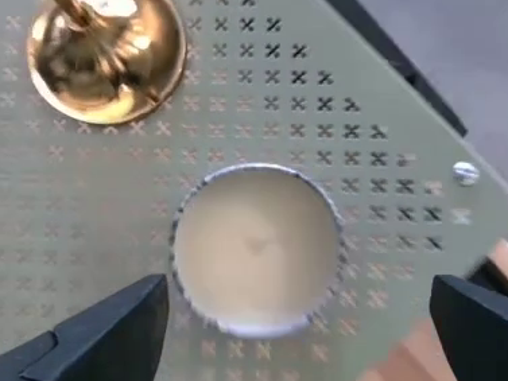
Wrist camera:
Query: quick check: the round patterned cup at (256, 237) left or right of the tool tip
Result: left
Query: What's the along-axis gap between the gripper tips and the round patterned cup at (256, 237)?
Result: approximately 45 mm
